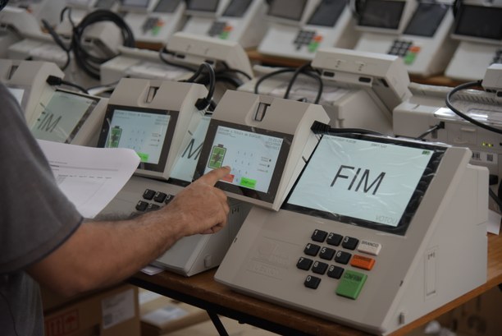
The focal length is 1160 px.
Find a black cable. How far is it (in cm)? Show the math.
Position in the image: (339, 131)
Endpoints: (310, 127), (384, 135)
Span in the image = √((384 - 310)² + (135 - 127)²) = 74 px
Actual span ≈ 13.9 cm
Distance from the camera = focal length · actual span / span in the image = 1160 · 13.9 / 74 = 217.9 cm
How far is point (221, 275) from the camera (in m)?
2.06
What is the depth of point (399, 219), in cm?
196.6
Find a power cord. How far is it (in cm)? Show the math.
Position in the image: (78, 35)
Endpoints: (60, 47), (129, 27)
Span in the image = √((129 - 60)² + (47 - 27)²) = 72 px
Actual span ≈ 24.1 cm
Distance from the camera = focal length · actual span / span in the image = 1160 · 24.1 / 72 = 388.3 cm
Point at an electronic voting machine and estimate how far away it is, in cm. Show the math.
Position in the image: (367, 235)
Endpoints: (215, 277), (486, 203)
Span in the image = √((486 - 215)² + (277 - 203)²) = 281 px
Actual span ≈ 48.5 cm
Distance from the camera = focal length · actual span / span in the image = 1160 · 48.5 / 281 = 200.2 cm
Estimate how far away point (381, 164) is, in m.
2.05
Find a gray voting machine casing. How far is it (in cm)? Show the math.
Position in the image: (259, 144)
Endpoints: (216, 182), (310, 103)
Span in the image = √((310 - 216)² + (182 - 103)²) = 123 px
Actual span ≈ 22.7 cm
Distance from the camera = focal length · actual span / span in the image = 1160 · 22.7 / 123 = 214.1 cm
